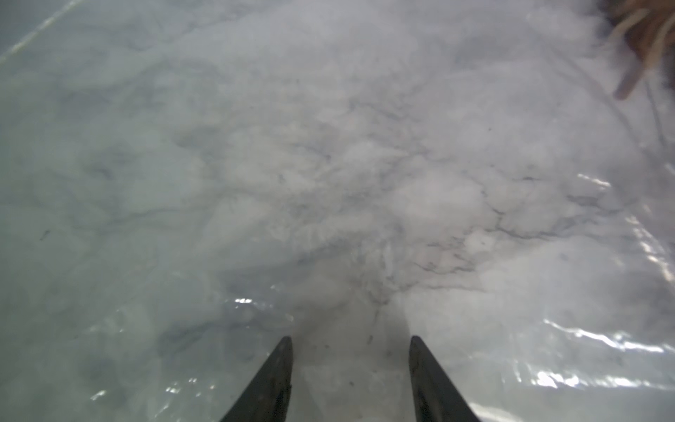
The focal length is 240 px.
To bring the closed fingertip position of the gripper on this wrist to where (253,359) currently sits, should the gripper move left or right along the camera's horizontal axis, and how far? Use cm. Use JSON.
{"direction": "left", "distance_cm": 3.4}

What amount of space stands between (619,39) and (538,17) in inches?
1.59

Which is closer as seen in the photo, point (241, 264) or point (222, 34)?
point (241, 264)

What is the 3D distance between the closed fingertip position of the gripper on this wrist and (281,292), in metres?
0.031

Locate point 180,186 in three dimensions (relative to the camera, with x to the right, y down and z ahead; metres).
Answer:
(-0.072, -0.011, 0.105)

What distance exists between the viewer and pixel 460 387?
0.090 m

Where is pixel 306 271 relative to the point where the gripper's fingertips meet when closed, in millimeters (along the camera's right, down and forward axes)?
(-15, -27, 3)

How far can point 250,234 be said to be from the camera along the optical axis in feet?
0.333

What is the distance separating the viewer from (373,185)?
10.7 cm

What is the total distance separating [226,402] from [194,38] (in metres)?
0.156

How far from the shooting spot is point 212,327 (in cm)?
9.4

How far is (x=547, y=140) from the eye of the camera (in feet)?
0.363

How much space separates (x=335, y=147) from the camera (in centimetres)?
11.0

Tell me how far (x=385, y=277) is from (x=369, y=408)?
1.78 inches

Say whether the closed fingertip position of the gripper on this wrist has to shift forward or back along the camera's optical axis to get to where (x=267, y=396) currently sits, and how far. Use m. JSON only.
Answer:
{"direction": "back", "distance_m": 0.028}

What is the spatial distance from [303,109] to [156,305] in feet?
0.330

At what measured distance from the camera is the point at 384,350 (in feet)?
0.303

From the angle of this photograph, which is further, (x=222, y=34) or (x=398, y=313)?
(x=222, y=34)

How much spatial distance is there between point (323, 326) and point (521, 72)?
14.7 cm

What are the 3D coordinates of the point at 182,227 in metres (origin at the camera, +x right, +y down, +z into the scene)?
(-0.068, 0.006, 0.101)

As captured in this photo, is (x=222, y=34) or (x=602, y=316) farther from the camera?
(x=222, y=34)

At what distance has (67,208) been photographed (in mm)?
103

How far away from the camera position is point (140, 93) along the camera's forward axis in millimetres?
113

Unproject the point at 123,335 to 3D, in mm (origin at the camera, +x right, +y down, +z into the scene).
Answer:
(-86, 46, 93)

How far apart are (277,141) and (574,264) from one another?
13.9 cm
